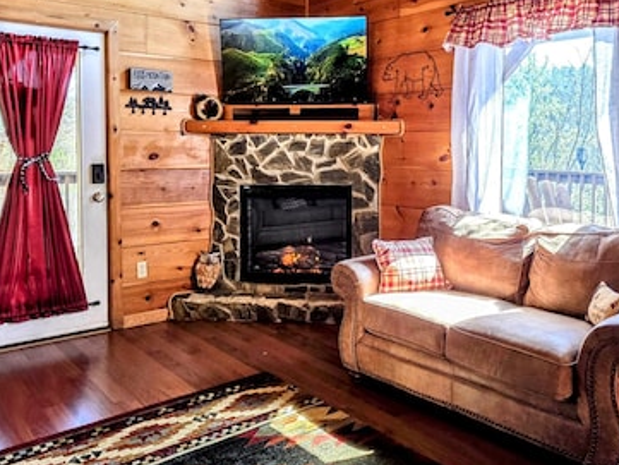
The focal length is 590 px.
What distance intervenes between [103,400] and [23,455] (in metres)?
0.56

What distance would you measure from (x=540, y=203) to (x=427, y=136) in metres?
0.99

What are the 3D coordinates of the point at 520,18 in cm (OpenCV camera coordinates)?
(127, -128, 336)

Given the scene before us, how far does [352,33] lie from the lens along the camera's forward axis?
429 cm

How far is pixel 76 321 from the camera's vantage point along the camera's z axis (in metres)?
4.24

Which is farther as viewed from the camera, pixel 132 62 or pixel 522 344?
pixel 132 62

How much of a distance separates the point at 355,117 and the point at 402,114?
0.35 metres

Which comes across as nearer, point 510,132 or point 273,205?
point 510,132

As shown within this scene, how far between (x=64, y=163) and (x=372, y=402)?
2.56 metres

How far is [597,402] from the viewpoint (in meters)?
2.28

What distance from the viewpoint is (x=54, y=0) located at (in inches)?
151

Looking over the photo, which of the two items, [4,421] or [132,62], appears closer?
[4,421]

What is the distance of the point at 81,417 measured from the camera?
3.04 metres

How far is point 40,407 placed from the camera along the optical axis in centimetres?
318

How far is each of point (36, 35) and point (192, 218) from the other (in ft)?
5.51

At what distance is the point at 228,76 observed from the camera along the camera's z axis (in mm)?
4475

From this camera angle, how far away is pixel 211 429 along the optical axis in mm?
2868

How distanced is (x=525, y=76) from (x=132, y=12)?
2.76 meters

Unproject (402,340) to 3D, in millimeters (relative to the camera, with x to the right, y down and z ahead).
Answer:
(475, 538, 3040)

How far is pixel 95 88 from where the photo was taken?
160 inches

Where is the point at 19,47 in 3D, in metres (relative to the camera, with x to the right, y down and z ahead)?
(-1.82, -1.17, 3.69)

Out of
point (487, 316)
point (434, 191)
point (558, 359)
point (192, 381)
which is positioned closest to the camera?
point (558, 359)

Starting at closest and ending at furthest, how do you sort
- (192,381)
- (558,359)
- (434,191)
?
(558,359) < (192,381) < (434,191)
